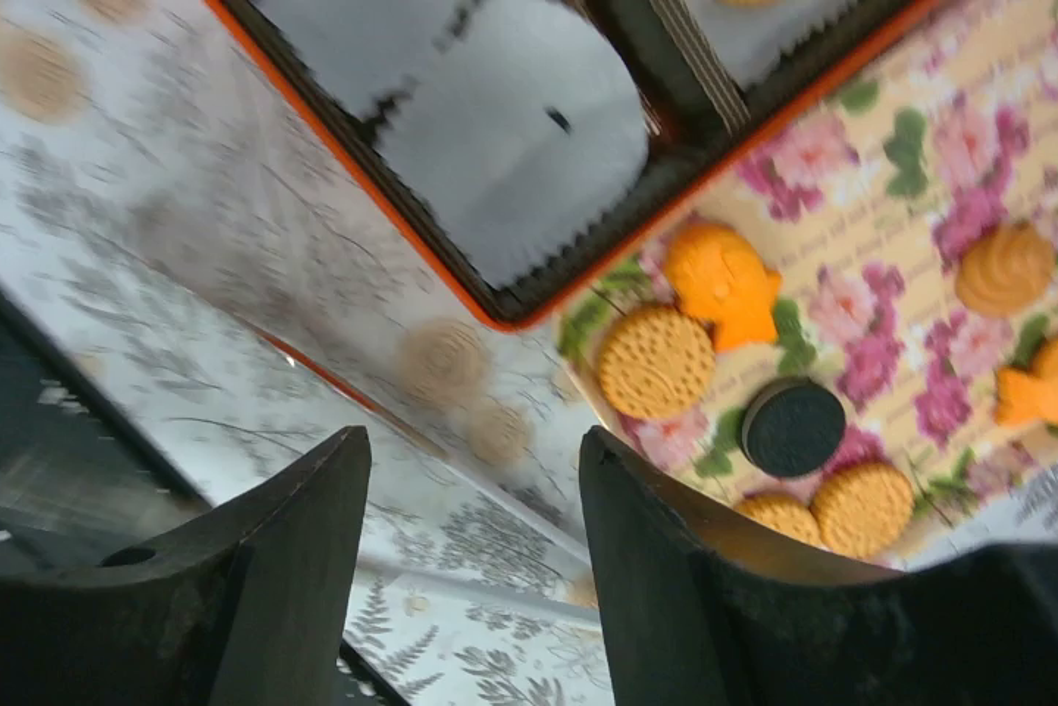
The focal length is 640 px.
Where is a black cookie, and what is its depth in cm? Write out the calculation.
Position in the image: (795, 412)
Edge pixels: (764, 469), (820, 385)
Apparent size = √((820 - 764)² + (469 - 385)²) = 101 px
Real size ≈ 4.4 cm
Depth = focal length · real size / apparent size = 640 · 4.4 / 101 = 27.9 cm
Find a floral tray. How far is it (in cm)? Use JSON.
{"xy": [942, 153], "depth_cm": 26.1}
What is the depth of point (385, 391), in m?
0.264
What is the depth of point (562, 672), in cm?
31.9
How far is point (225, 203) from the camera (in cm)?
23.5
